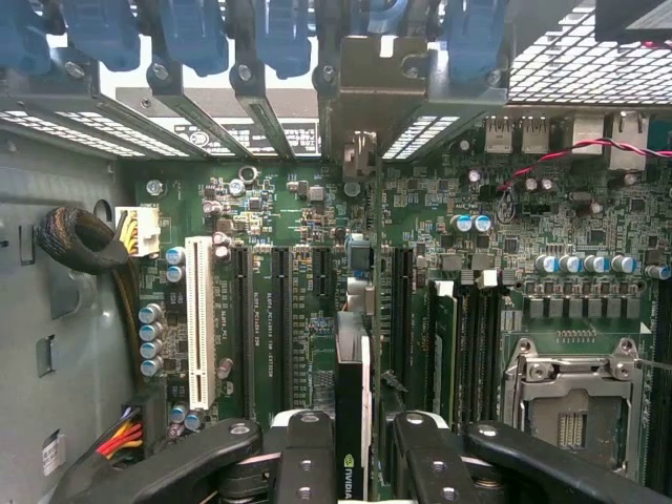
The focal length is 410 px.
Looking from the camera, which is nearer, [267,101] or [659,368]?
[267,101]

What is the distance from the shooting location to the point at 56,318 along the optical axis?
0.16 meters

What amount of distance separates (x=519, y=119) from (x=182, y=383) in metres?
0.21

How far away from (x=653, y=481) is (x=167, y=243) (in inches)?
11.61

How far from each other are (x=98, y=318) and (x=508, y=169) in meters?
0.21

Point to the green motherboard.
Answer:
(294,209)

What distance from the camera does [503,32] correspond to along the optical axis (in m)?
0.09

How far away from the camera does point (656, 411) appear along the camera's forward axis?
0.22 meters

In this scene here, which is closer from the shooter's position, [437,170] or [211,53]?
[211,53]

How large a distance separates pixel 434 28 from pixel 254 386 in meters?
0.18

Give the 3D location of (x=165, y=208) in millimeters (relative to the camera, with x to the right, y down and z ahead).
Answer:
(-86, -25, 210)

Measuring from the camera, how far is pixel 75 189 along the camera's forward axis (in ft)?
0.56

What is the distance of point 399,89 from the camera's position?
3.88 inches

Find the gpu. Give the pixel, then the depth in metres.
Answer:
(352,399), 0.122 metres

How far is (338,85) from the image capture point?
9.9 cm

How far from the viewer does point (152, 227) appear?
0.660 ft

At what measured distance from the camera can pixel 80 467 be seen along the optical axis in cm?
16.3

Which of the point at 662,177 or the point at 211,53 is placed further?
the point at 662,177

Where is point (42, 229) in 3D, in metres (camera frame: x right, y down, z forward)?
(-0.106, -0.010, 0.148)

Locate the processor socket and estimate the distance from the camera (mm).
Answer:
[567,399], 220 mm
